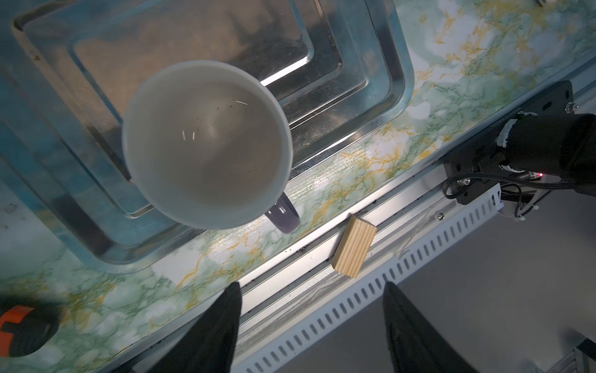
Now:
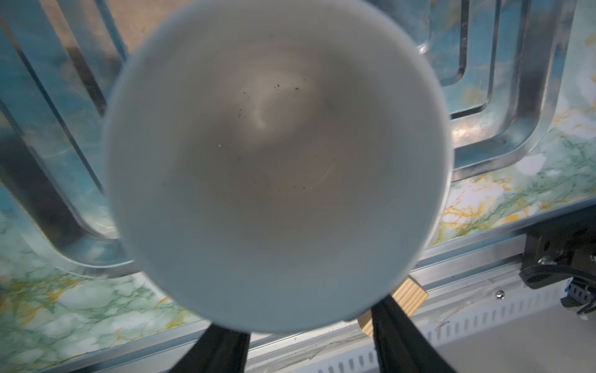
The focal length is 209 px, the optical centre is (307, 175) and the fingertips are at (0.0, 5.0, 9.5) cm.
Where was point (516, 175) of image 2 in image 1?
[413, 121]
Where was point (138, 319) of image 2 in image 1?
[163, 306]
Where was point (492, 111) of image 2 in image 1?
[374, 83]
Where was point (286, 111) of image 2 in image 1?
[226, 122]
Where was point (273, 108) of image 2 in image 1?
[220, 122]
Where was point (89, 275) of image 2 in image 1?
[123, 273]
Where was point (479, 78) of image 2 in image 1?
[354, 64]
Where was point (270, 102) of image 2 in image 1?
[217, 119]
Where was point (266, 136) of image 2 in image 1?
[221, 142]
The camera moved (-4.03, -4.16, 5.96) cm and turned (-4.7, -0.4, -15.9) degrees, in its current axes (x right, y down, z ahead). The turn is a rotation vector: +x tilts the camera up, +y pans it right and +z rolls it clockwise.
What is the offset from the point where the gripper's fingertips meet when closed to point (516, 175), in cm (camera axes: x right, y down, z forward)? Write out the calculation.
In image 1: (413, 121)
Lens distortion: small
Without the rotation = (413, 121) rotated by (4.7, 0.4, 15.9) degrees = (430, 135)
Parallax in x = 430 - 516 = -86 px
Pixels from centre = 430 - 307 = 123 px
Depth = (focal length × move right - pixels from centre × move ahead) / parallax = (209 × (-4.03) - 123 × 5.96) / (-86) = (-842.27 - 733.08) / (-86) = -1575.35 / (-86) = 18.3 cm
Right of the camera = (x - centre x) × depth / focal length = (516 - 307) × 18.3 / 209 = 18.3 cm
Down from the camera = (y - centre y) × depth / focal length = (175 - 175) × 18.3 / 209 = 0.0 cm
From the fingertips = (right, down, depth) - fingertips = (18.3, 0.0, 18.3) - (0.0, 5.0, 9.5) = (18.3, -5.0, 8.8) cm
Between the fingers? no
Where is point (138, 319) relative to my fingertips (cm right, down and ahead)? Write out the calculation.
In image 1: (163, 306)
Lens distortion: small
Without the rotation = (163, 306) rotated by (4.7, 0.4, 15.9) degrees = (144, 241)
Parallax in y = 241 - 319 = -78 px
Pixels from centre = 241 - 175 = 66 px
Depth = (focal length × move down - pixels from centre × move ahead) / parallax = (209 × (-4.16) - 66 × 5.96) / (-78) = (-869.44 - 393.36) / (-78) = -1262.8 / (-78) = 16.2 cm
Right of the camera ≈ -13.2 cm
Down from the camera ≈ 10.5 cm
From the fingertips = (right, down, depth) - fingertips = (-13.2, 10.5, 16.2) - (0.0, 5.0, 9.5) = (-13.2, 5.5, 6.7) cm
Between the fingers? no
